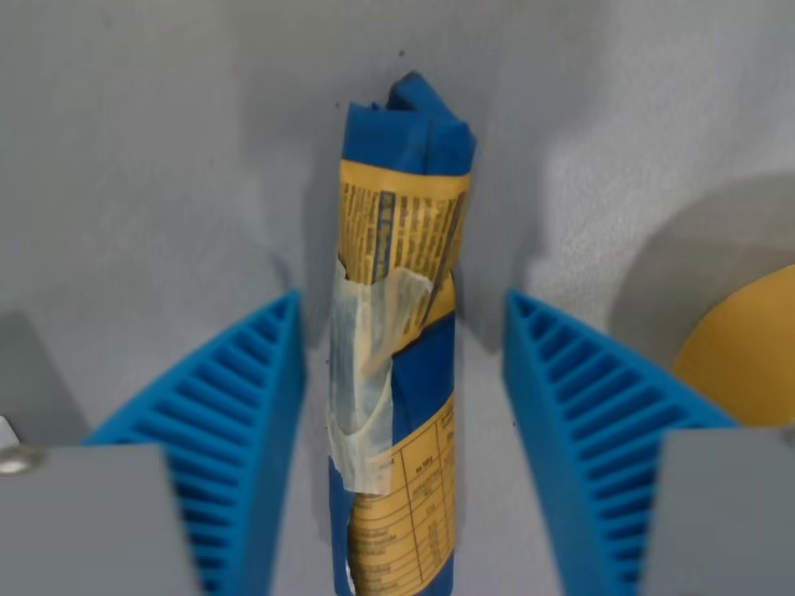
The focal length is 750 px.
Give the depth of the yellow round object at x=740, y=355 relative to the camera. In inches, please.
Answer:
7.4 inches
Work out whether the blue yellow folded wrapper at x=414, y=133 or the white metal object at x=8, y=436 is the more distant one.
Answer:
The white metal object
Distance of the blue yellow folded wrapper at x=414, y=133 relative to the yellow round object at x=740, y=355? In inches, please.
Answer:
3.9 inches
